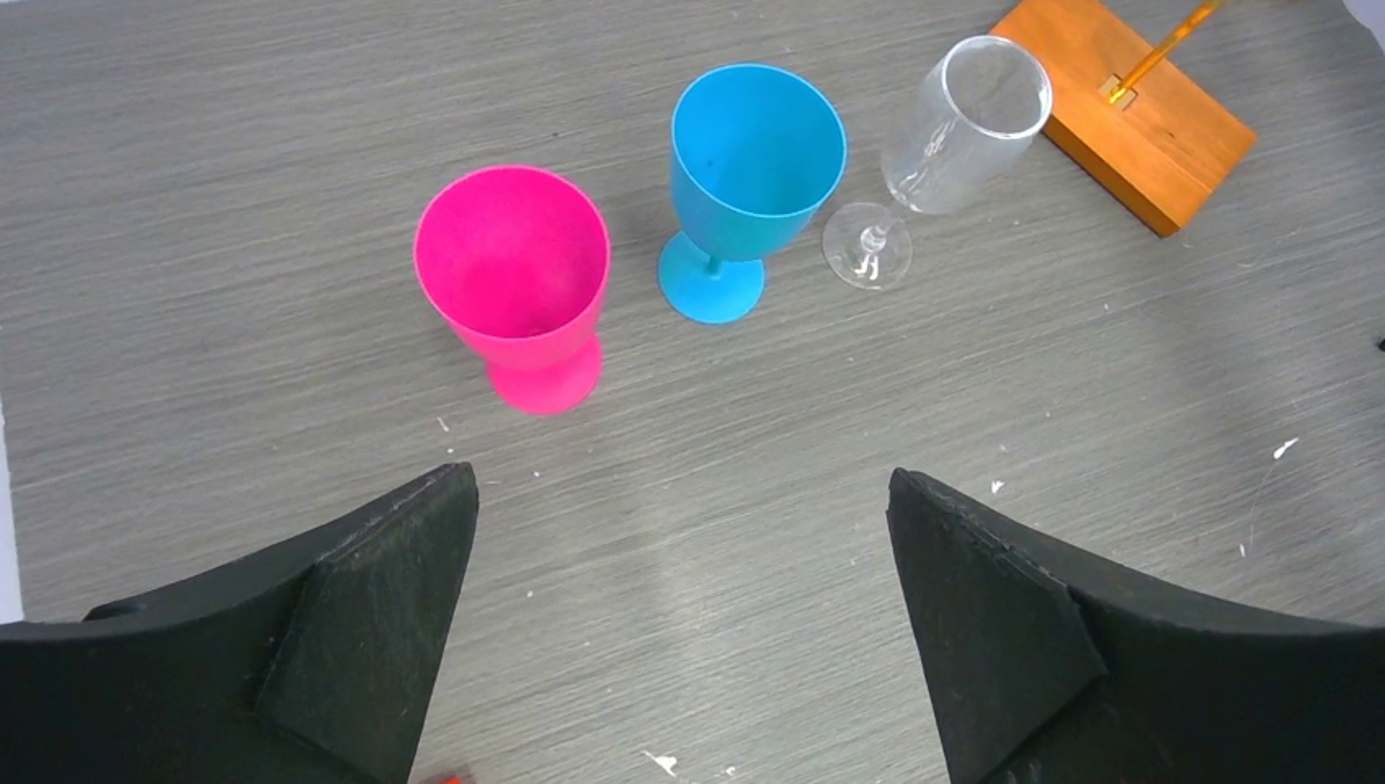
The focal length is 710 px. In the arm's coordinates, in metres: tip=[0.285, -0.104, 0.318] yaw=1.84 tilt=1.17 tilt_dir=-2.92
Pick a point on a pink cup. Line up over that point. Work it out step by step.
Pink cup: at (515, 286)
Going straight down, the gripper lands at: (629, 566)
Error right in the image ~ -0.070 m
Error up in the image ~ 0.147 m
Image right, in the arm's axes = (cos(yaw), sin(yaw)) = (cos(1.84), sin(1.84)) = (-0.266, 0.964)
Image up, in the arm's axes = (-sin(yaw), cos(yaw)) = (-0.964, -0.266)
Move = error right * image right + error up * image up = -0.070 * (-0.266, 0.964) + 0.147 * (-0.964, -0.266) = (-0.123, -0.107) m
New position = tip + move = (0.285, -0.104) + (-0.123, -0.107) = (0.162, -0.211) m
Length of the move = sqrt((-0.123)**2 + (-0.107)**2) = 0.163 m
Lined up to begin with (within 0.02 m)? 0.163 >= 0.02, so no
